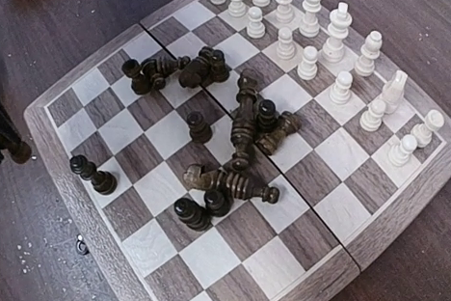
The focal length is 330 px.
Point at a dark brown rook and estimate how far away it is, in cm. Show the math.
Position in the image: (289, 123)
Endpoints: (261, 150), (296, 115)
Span in pixels = sqrt((296 - 261)**2 + (150 - 115)**2) = 49 px
Physical span ~ 3.4 cm
Depth = focal length * physical span / span in pixels = 330 * 3.4 / 49 = 22.9 cm
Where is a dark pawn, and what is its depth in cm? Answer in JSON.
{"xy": [188, 210], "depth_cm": 19.7}
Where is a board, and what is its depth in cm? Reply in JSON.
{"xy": [209, 296], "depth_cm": 20.3}
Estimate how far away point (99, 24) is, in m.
0.34
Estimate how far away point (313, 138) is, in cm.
22.2
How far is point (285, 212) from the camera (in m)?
0.21
